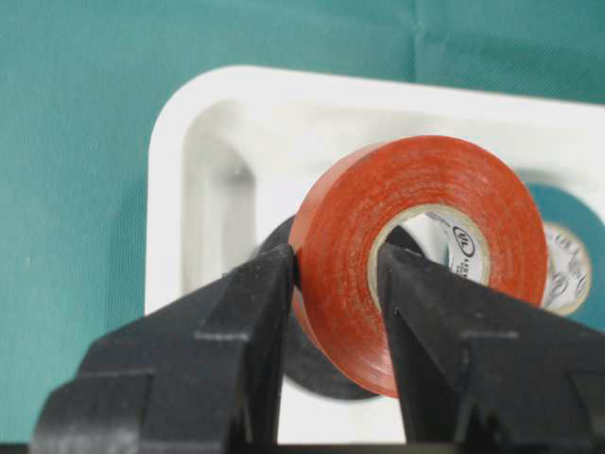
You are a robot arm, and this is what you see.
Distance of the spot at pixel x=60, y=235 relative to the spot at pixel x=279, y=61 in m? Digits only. 0.106
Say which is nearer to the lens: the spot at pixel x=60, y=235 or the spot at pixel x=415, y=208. spot at pixel x=415, y=208
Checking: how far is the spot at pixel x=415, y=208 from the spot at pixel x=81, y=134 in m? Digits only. 0.125
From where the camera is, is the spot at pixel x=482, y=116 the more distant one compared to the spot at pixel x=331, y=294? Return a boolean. true
